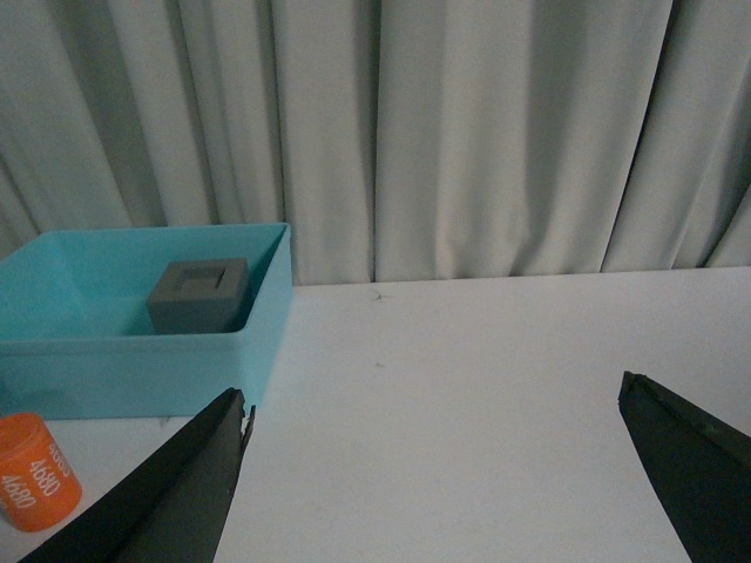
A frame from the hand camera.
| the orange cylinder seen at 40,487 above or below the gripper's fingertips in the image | Below |
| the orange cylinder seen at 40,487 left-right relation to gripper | Left |
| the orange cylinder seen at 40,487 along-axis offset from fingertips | 0.14 meters |
